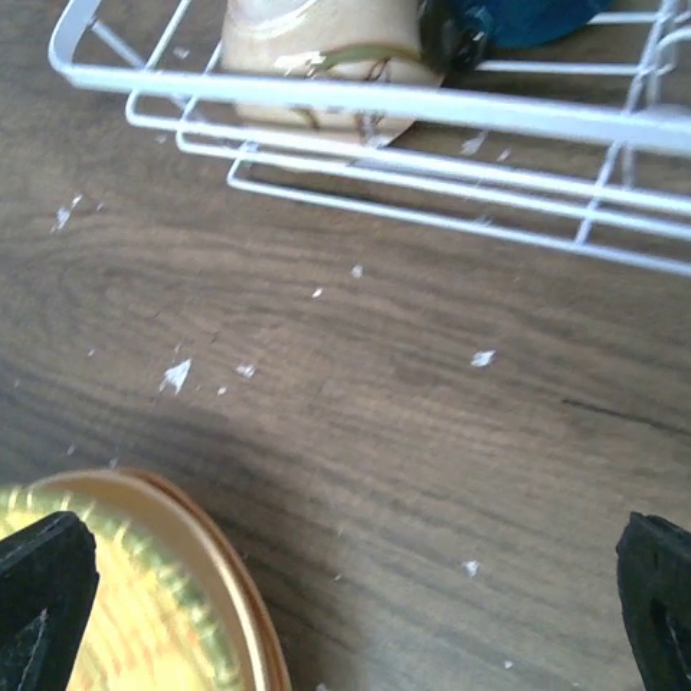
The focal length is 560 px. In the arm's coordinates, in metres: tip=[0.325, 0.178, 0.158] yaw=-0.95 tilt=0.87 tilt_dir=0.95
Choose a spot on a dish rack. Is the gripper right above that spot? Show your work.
Dish rack: at (611, 208)
Going straight down, the gripper lands at: (484, 557)
Gap right in the image ≈ 0.066 m
Gap up in the image ≈ 0.141 m
Image right, in the arm's axes = (cos(yaw), sin(yaw)) = (cos(-0.95), sin(-0.95)) = (0.582, -0.813)
Image up, in the arm's axes = (-sin(yaw), cos(yaw)) = (0.813, 0.582)
Move = gap right × image right + gap up × image up = 0.066 × (0.582, -0.813) + 0.141 × (0.813, 0.582) = (0.153, 0.028) m
New position = tip + move = (0.325, 0.178) + (0.153, 0.028) = (0.478, 0.206) m
Length of the move = √(0.153² + 0.028²) = 0.156 m
Lined up (within 0.02 m)? 0.156 ≥ 0.02, so no
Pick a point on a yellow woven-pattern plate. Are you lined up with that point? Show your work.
Yellow woven-pattern plate: at (153, 634)
Going straight down, the gripper lands at: (484, 557)
Gap right in the image ≈ -0.118 m
Gap up in the image ≈ -0.029 m
Image right, in the arm's axes = (cos(yaw), sin(yaw)) = (cos(-0.95), sin(-0.95)) = (0.582, -0.813)
Image up, in the arm's axes = (-sin(yaw), cos(yaw)) = (0.813, 0.582)
Move = gap right × image right + gap up × image up = -0.118 × (0.582, -0.813) + (-0.029) × (0.813, 0.582) = (-0.092, 0.079) m
New position = tip + move = (0.325, 0.178) + (-0.092, 0.079) = (0.233, 0.257) m
Length of the move = √((-0.092)² + 0.079²) = 0.121 m
Lined up (within 0.02 m)? 0.121 ≥ 0.02, so no
